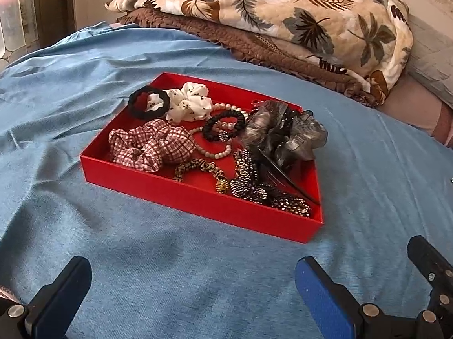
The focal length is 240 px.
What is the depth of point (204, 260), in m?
0.20
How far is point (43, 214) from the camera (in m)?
0.19
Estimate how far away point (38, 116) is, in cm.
31.0
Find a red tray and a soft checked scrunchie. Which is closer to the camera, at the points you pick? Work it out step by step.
Red tray: at (196, 196), depth ≈ 21.0 cm
Soft checked scrunchie: at (144, 147), depth ≈ 23.7 cm
Comparison: 21.0 < 23.7
Closer: red tray
